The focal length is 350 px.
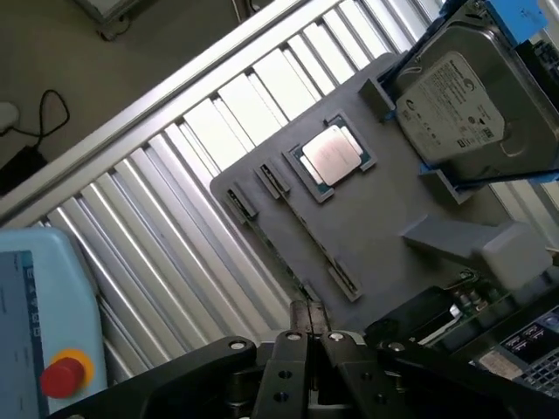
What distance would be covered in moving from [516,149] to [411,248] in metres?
0.138

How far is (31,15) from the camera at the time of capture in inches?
48.15

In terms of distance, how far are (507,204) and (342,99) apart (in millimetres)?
183

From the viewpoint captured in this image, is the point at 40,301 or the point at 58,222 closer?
the point at 40,301

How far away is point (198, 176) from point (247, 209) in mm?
66

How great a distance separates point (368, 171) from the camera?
0.312 m

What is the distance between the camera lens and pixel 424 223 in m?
0.304

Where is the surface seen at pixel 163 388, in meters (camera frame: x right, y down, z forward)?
(-0.028, 0.042, 0.082)

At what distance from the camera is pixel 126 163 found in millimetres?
326

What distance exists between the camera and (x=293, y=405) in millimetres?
72

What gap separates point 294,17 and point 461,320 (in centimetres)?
29.5

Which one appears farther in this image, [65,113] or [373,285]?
[65,113]

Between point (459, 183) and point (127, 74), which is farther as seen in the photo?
point (127, 74)

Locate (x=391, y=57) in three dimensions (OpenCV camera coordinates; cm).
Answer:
(10.3, -14.3, 31.1)

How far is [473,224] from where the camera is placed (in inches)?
8.84

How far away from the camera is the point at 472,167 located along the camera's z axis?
0.246 metres

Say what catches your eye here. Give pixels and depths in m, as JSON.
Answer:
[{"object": "silver hard drive", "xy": [458, 99], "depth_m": 0.212}, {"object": "red button", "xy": [61, 376], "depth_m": 0.274}, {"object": "processor chip", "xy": [332, 156], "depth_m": 0.299}]

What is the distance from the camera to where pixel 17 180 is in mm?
1231
